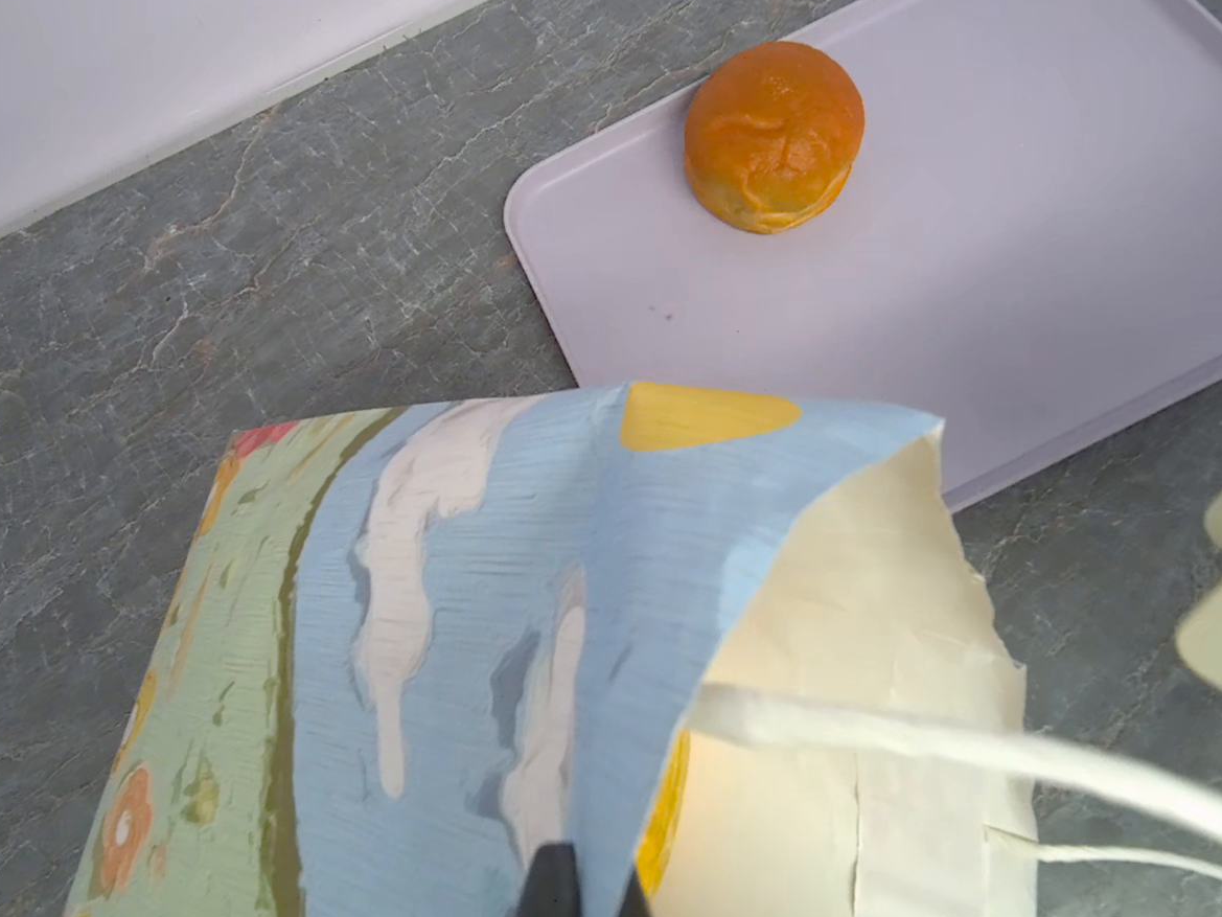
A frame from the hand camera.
Prompt: how far between the round brown bun @ 775,116 and the lilac tray @ 1109,216
Answer in cm. No need to be exact. Number only.
Response: 18

Prompt: For a two-finger grasp, how wide is the round brown bun? Answer in cm. No need to be exact. Number only.
Response: 9

